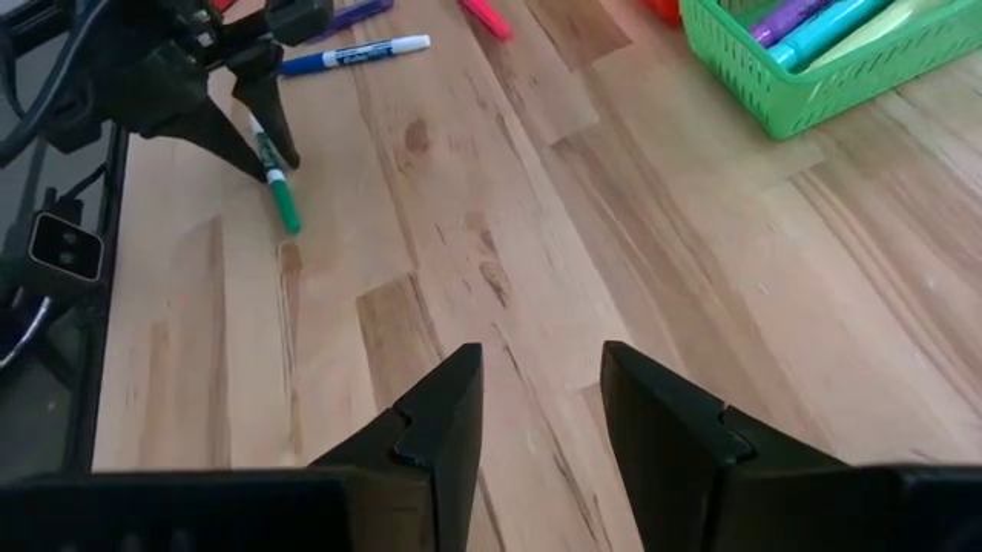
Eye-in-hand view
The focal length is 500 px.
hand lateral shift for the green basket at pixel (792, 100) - right: 11.9 cm
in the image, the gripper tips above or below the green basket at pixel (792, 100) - below
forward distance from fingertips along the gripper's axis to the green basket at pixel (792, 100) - 13.6 cm
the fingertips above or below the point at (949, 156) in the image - below
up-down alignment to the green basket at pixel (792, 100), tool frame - up: 5.2 cm
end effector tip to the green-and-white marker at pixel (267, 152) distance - 32.7 cm
